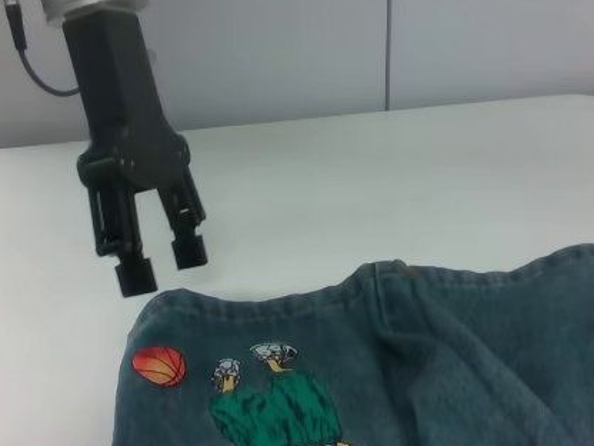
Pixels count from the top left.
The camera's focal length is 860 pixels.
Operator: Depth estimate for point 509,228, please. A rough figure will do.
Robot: I'd estimate 57cm.
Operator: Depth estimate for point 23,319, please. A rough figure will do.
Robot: I'd estimate 49cm.
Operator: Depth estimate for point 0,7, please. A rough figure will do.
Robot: I'd estimate 72cm.
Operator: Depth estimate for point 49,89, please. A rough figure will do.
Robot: I'd estimate 75cm.
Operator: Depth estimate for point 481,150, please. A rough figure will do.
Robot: I'd estimate 69cm.
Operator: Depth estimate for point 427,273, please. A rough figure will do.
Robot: I'd estimate 49cm.
